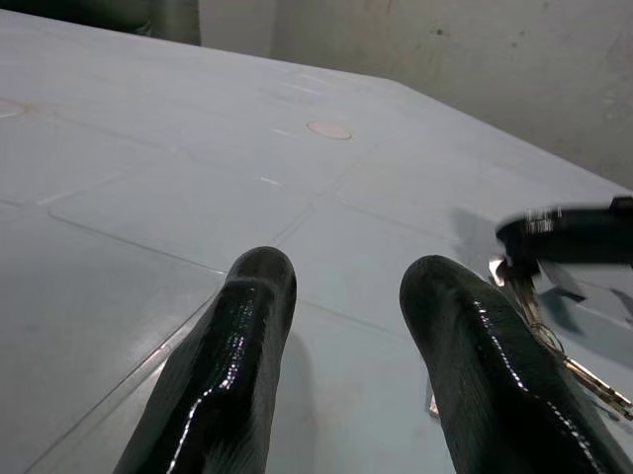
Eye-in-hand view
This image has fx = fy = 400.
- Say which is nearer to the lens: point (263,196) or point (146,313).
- point (146,313)
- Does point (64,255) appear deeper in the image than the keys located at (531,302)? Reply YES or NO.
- NO
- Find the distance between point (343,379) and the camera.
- 148 mm
